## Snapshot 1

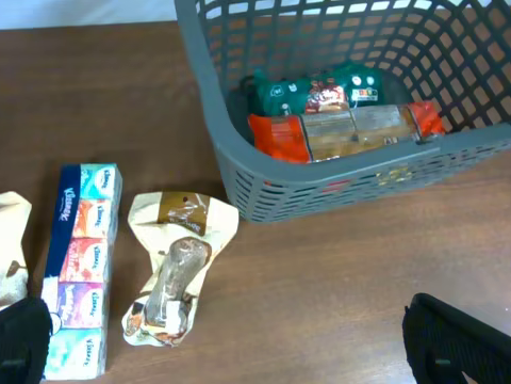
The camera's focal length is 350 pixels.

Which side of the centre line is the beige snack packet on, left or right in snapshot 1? left
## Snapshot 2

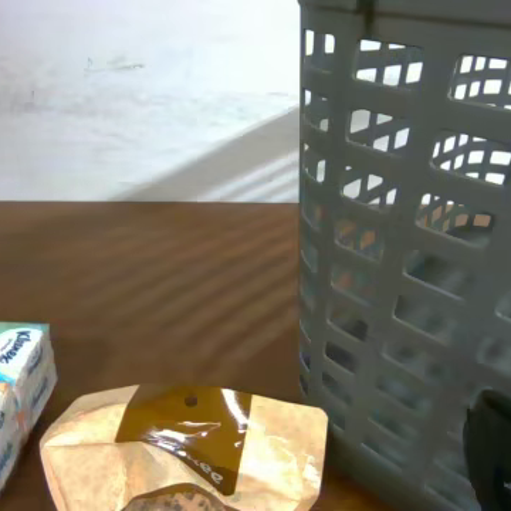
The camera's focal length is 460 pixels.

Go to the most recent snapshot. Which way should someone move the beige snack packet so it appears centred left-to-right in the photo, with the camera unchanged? right
